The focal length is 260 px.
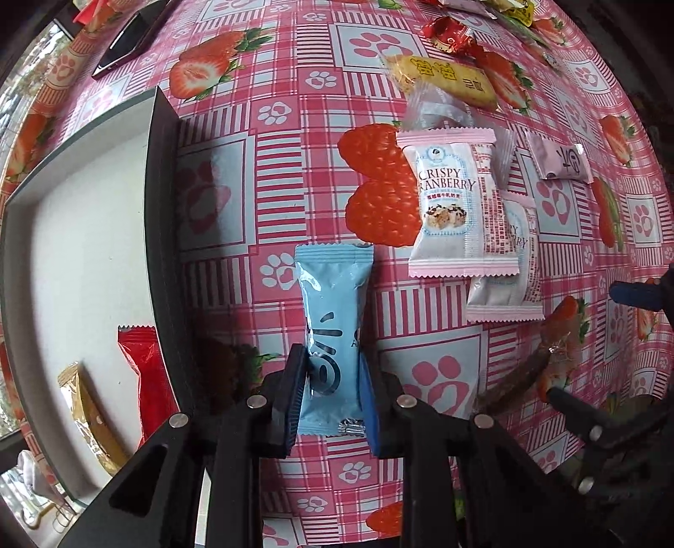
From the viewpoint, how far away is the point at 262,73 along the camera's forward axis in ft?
0.40

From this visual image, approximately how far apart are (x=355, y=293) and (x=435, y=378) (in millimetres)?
69

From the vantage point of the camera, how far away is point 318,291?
4.47 inches

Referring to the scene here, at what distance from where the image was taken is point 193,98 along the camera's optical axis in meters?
0.12

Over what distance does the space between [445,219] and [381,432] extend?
0.09 meters

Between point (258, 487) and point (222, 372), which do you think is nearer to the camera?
point (258, 487)

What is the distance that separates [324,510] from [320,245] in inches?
6.54

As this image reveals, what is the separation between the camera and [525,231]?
11.0 cm

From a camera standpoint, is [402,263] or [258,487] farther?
[402,263]

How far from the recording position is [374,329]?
126mm

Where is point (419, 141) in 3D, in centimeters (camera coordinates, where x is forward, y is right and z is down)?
(10.9, 4.4, -7.3)

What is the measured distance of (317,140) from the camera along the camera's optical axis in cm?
12.4

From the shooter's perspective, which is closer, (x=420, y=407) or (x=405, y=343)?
(x=420, y=407)

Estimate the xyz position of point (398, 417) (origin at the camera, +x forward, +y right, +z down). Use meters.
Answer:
(0.072, 0.021, 0.040)

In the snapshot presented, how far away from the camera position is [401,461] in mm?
127

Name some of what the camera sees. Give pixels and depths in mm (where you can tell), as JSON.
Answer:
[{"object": "red packet", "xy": [143, 371], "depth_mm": 96}, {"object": "yellow packet", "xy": [446, 80], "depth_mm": 115}, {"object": "red-wrapped candy", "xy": [450, 36]}, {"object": "golden packet", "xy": [88, 417]}, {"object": "dark phone", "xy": [126, 38]}, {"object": "dark-walled box", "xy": [162, 235], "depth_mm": 102}]

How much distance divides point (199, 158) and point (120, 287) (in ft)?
0.29

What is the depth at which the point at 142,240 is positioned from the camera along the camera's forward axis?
11.6 cm
